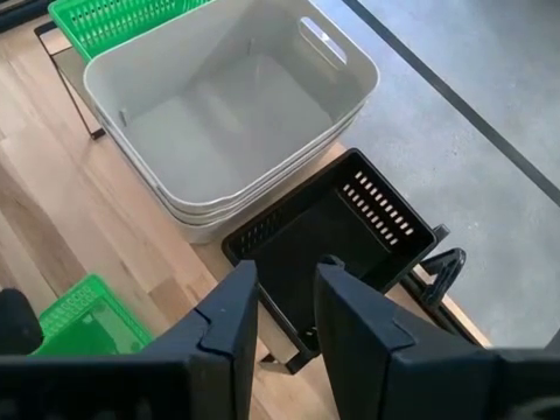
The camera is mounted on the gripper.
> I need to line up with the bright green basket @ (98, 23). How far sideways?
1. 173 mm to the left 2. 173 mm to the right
1.
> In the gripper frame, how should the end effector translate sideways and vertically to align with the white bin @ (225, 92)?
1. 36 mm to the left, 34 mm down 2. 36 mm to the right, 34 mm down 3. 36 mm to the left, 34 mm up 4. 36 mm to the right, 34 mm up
3.
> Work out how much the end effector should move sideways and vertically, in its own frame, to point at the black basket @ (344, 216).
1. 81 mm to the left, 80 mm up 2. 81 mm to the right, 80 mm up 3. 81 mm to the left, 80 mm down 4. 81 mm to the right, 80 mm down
4.
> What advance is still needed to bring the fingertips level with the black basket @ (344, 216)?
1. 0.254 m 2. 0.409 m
1.
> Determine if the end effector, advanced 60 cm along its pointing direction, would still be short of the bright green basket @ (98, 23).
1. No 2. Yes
1.
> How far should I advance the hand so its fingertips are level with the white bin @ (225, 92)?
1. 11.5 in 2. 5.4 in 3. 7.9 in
1.
